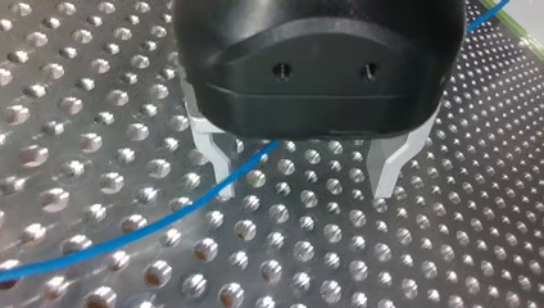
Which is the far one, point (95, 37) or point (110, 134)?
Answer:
point (95, 37)
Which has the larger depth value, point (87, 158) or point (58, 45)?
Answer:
point (58, 45)
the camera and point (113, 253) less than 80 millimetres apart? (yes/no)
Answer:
no
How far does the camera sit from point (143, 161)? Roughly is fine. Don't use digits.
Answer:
one hundred sixty-two millimetres
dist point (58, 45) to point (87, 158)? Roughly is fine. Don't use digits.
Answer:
sixty-three millimetres
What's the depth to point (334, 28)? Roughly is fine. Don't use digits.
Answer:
seventy-one millimetres
